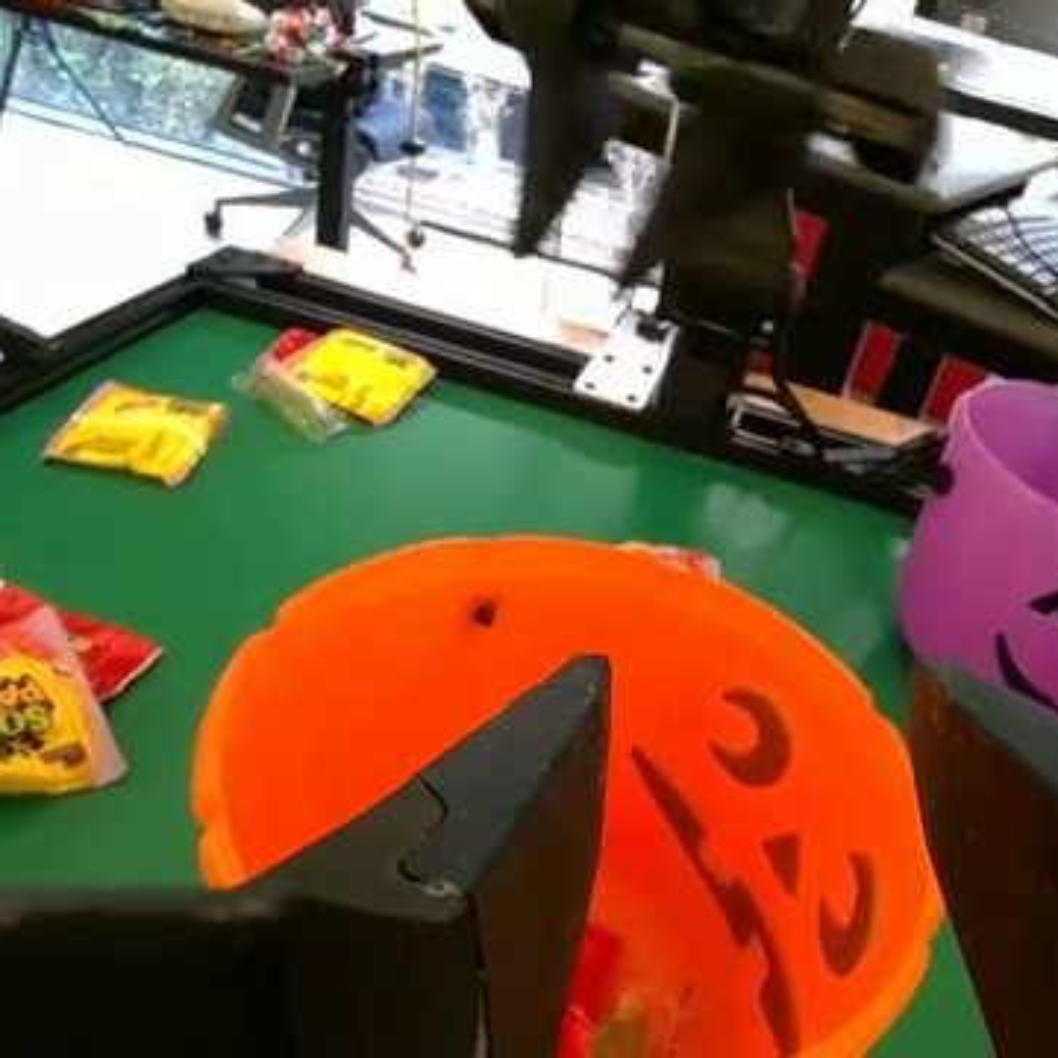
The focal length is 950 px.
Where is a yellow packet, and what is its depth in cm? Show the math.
Pixel: (139, 430)
Opposite edges: (73, 417), (208, 448)
Apparent size = √((208 − 73)² + (448 − 417)²) = 139 px
Real size ≈ 7.6 cm
Depth = focal length × real size ÷ apparent size = 950 × 7.6 ÷ 139 = 51.9 cm
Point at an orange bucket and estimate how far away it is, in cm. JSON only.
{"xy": [765, 894], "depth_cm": 29.7}
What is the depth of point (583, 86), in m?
0.308
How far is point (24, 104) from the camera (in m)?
3.265
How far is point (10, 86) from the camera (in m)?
3.217
